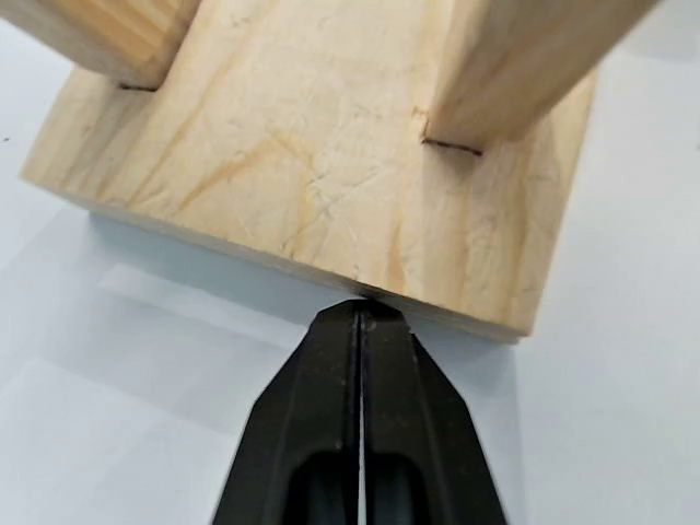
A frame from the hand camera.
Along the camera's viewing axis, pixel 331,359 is 0.07 m out.
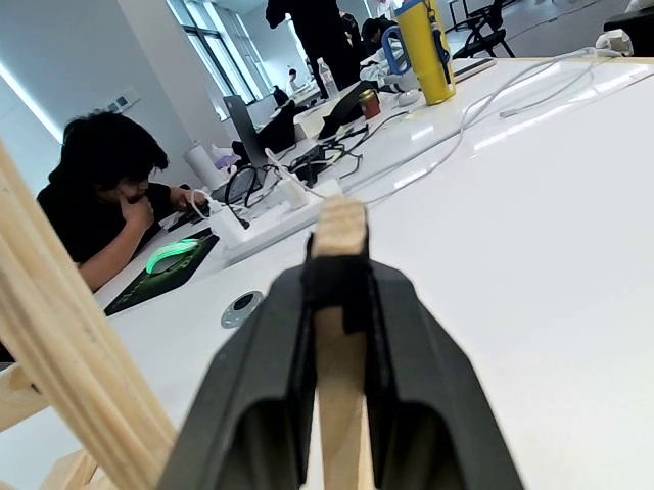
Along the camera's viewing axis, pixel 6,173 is 0.12 m out.
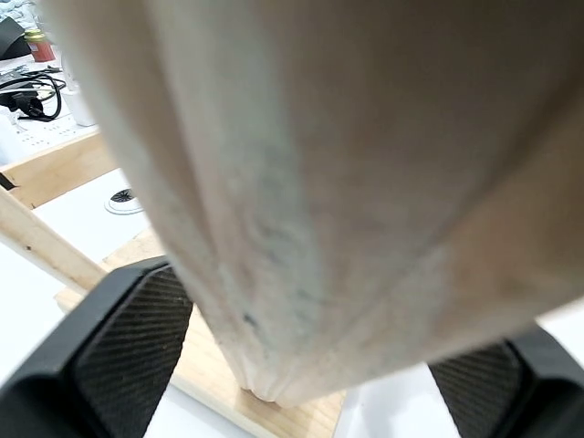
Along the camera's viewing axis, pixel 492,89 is 0.07 m out.
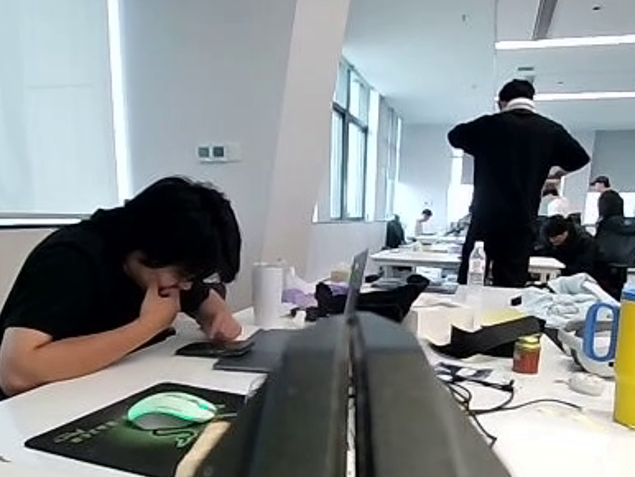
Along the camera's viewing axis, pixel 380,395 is 0.07 m out.
